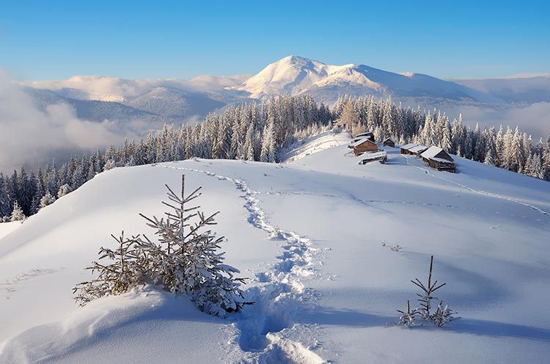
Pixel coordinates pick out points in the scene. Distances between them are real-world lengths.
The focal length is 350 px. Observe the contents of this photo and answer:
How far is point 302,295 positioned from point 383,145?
7044 centimetres

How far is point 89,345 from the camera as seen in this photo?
555cm

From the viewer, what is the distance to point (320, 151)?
74375mm

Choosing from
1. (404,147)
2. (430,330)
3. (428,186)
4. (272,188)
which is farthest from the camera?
(404,147)

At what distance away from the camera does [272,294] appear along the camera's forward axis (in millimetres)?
8656

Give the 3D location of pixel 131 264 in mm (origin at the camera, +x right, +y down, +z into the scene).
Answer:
(-2971, 1710, 7234)

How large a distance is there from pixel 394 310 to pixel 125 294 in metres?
5.84

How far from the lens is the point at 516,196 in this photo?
137 feet

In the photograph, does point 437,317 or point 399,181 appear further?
point 399,181

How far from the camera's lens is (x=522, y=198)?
132 feet

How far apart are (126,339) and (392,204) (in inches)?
801

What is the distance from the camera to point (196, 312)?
698 centimetres

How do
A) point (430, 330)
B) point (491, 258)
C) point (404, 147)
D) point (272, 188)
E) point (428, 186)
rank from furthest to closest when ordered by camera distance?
point (404, 147)
point (428, 186)
point (272, 188)
point (491, 258)
point (430, 330)

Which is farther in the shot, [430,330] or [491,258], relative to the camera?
[491,258]

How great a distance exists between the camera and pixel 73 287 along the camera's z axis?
9.54 metres

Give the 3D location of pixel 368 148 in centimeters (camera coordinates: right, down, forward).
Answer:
(1771, -632, 6612)

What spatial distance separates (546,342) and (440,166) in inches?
2049

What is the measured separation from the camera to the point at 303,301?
826 centimetres

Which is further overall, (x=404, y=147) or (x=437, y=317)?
(x=404, y=147)

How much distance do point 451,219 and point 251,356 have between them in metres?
18.1

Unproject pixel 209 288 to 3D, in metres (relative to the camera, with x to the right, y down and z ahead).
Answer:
(-1.38, 2.24, 7.33)

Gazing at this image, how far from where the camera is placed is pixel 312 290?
28.8 feet

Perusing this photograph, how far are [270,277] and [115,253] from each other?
4.19 metres
